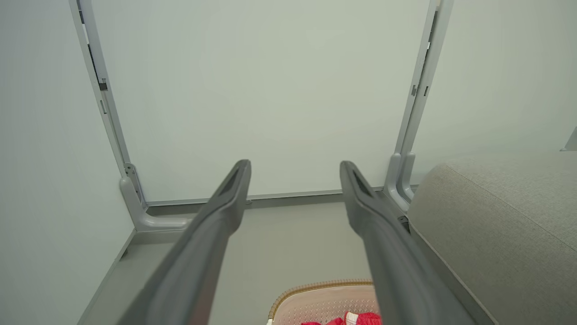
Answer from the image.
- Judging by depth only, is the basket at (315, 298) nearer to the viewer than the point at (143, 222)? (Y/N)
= Y.
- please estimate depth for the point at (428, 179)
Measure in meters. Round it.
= 0.63
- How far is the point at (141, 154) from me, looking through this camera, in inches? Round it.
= 28
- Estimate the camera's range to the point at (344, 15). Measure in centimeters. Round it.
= 63
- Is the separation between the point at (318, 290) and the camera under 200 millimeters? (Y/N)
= N.
